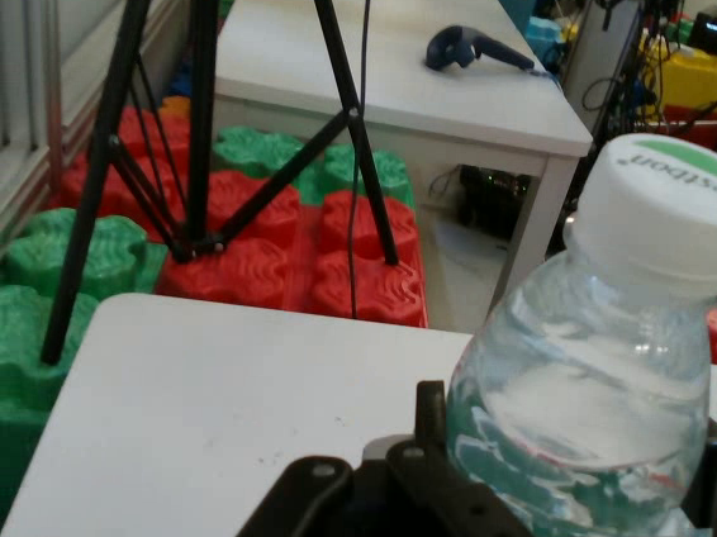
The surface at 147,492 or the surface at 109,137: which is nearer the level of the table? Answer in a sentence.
The one that's lower is the surface at 147,492.

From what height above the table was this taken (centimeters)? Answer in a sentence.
The camera is 40.2 cm above the table.

